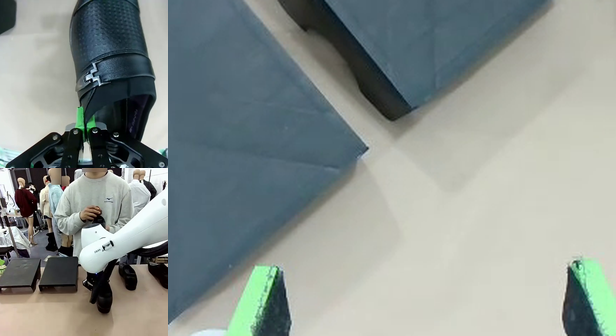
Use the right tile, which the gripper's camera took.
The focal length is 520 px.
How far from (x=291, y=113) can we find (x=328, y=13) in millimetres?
89

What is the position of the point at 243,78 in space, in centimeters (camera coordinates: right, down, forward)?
(-10.8, -6.4, 36.1)

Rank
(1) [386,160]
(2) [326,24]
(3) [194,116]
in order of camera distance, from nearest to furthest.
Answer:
1. (3) [194,116]
2. (2) [326,24]
3. (1) [386,160]

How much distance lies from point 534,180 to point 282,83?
0.760ft

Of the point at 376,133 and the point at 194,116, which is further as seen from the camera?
the point at 376,133

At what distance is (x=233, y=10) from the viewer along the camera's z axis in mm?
360

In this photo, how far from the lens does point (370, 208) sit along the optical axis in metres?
0.432

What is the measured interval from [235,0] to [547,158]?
0.297 meters

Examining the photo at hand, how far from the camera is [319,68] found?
1.497ft

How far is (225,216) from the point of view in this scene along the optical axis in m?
0.356

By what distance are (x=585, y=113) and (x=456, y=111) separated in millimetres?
126

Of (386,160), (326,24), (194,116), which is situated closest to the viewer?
(194,116)

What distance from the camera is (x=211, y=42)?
0.356m

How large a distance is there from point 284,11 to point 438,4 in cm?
15.6

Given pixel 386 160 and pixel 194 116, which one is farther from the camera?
pixel 386 160

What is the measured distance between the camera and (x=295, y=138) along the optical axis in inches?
14.53

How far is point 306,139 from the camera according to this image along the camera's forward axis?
0.371 m

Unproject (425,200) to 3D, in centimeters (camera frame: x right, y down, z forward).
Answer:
(2.9, 2.7, 43.6)

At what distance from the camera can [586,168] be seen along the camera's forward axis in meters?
0.449

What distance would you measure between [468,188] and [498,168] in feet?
0.107

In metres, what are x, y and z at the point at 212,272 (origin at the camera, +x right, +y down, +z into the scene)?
(-0.129, 0.076, 0.351)

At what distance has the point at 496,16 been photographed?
41.0 cm
